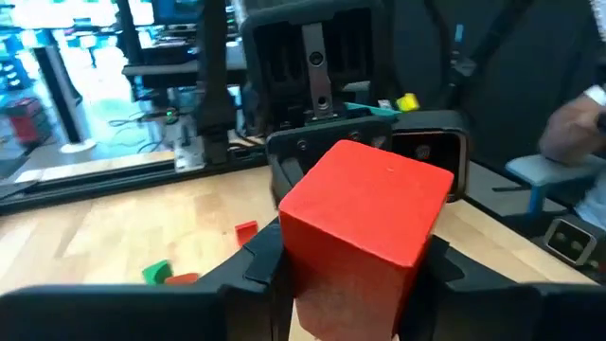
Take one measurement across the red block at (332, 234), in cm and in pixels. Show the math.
True span: about 3.1 cm
Opposite edges: (280, 214), (417, 268)
Apparent span = sqrt((417 - 280)^2 + (268 - 214)^2) = 147 px
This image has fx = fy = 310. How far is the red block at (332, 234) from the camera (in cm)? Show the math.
Distance = focal length * true span / apparent span = 310 * 3.1 / 147 = 6.5 cm
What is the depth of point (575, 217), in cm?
37.8
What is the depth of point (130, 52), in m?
0.919
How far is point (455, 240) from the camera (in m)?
0.429
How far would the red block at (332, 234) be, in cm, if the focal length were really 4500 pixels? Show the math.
Distance = focal length * true span / apparent span = 4500 * 3.1 / 147 = 94.9 cm
